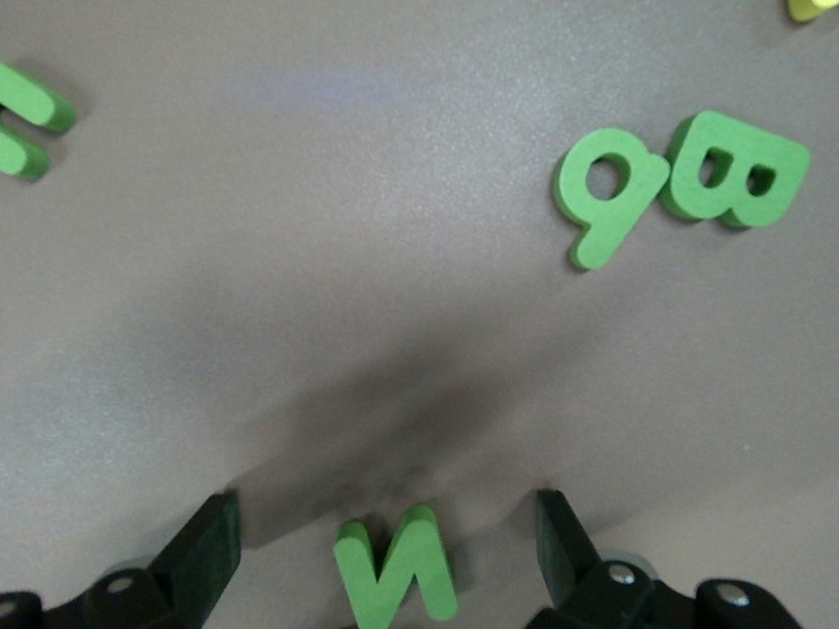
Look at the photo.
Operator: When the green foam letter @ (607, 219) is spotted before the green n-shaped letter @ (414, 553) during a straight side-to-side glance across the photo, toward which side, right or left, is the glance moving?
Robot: left
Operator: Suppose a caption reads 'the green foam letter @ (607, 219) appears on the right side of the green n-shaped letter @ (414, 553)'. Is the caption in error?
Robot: no
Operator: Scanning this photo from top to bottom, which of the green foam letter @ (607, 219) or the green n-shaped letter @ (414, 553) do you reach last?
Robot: the green n-shaped letter
